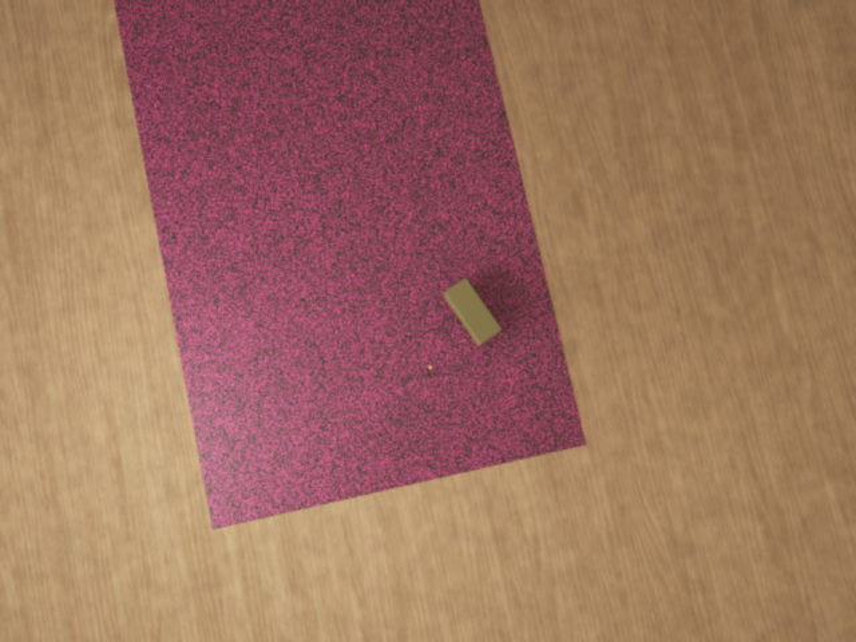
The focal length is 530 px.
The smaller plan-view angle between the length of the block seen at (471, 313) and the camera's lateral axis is 56°.
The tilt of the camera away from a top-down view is 4°.
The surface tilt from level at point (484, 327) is 0°.
